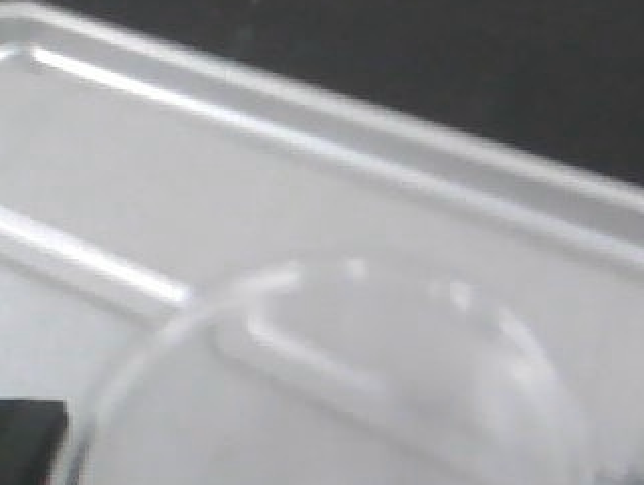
Query: how far the spot at pixel (x=247, y=93) from the silver tray at pixel (x=346, y=184)
(Unit: mm) Return JSON.
Result: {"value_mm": 38}
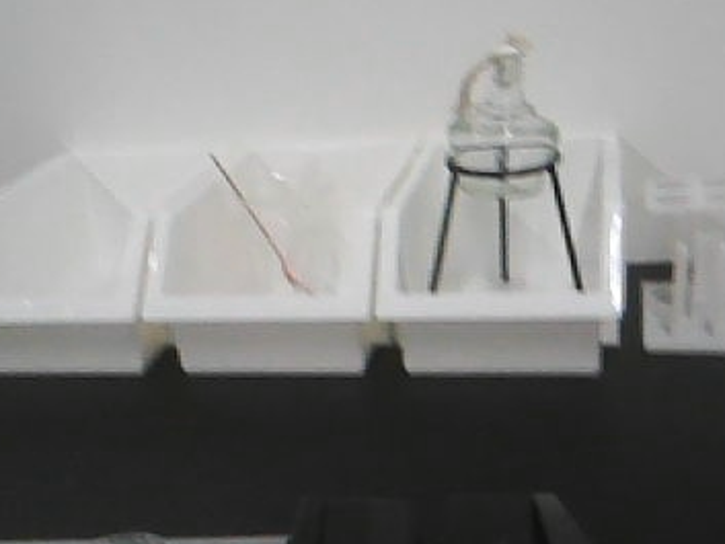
Query: how far the spot at pixel (x=491, y=161) from the spot at pixel (x=33, y=154)
(Unit: mm) Return JSON.
Result: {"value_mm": 434}
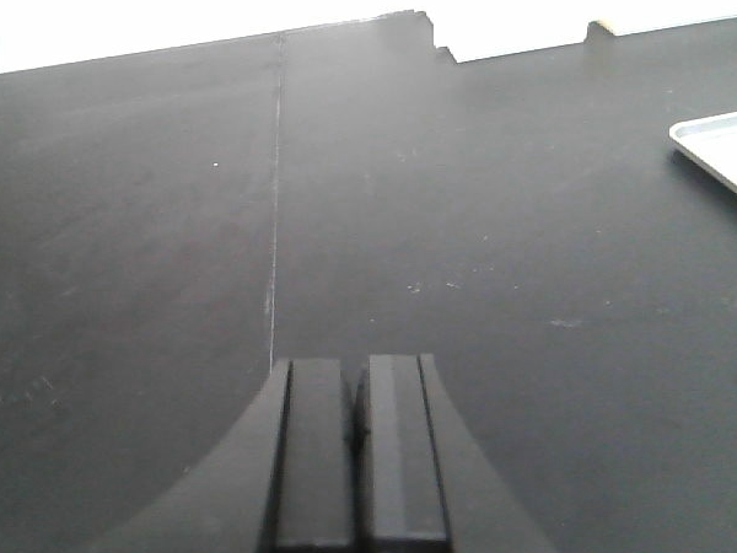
Query: how far the tray at pixel (x=724, y=149) from the spot at pixel (x=717, y=372)
(Unit: mm) Return JSON.
Result: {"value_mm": 200}
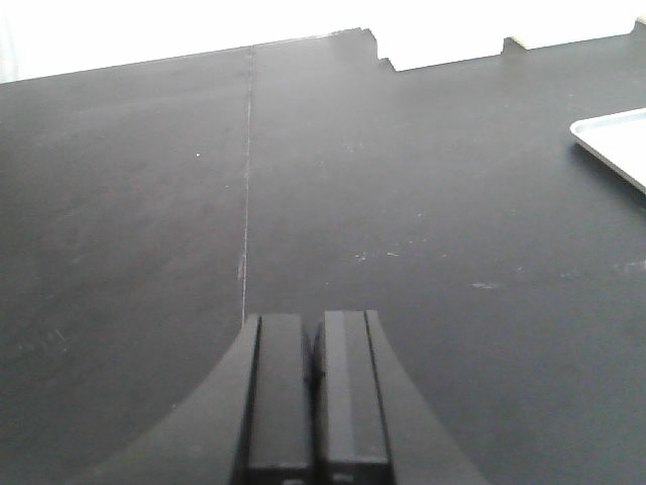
Query: how far the spot at pixel (x=223, y=183) from the tray at pixel (x=616, y=141)
(Unit: mm) Return JSON.
Result: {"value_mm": 325}
